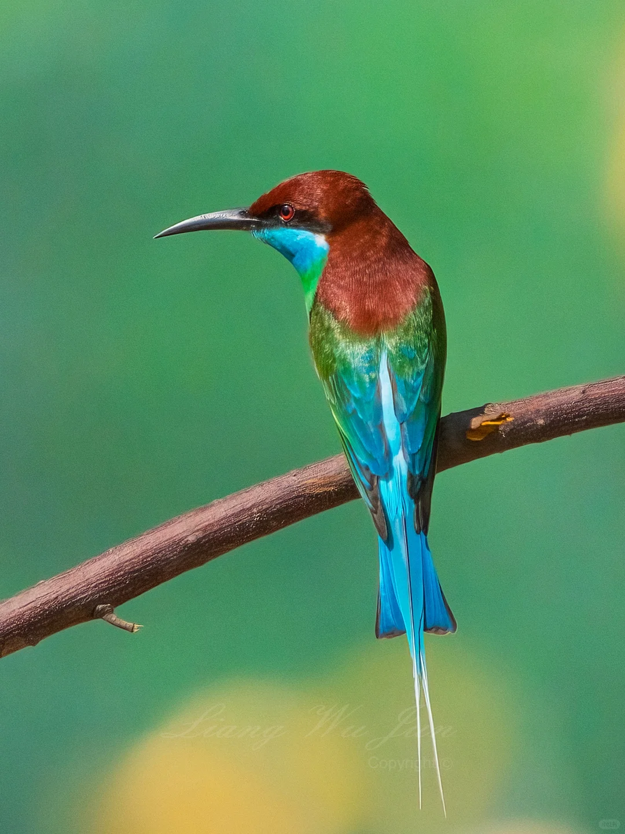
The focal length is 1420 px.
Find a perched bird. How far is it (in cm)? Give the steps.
Position in the image: (371, 371)
Edge pixels: (316, 171), (441, 792)
Span in pixels = √((441 − 316)² + (792 − 171)²) = 633 px
Real span ≈ 22.5 cm
Depth = focal length × real span ÷ span in pixels = 1420 × 22.5 ÷ 633 = 50.5 cm
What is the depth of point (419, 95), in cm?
71.5
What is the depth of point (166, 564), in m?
0.492
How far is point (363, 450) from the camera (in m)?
0.495
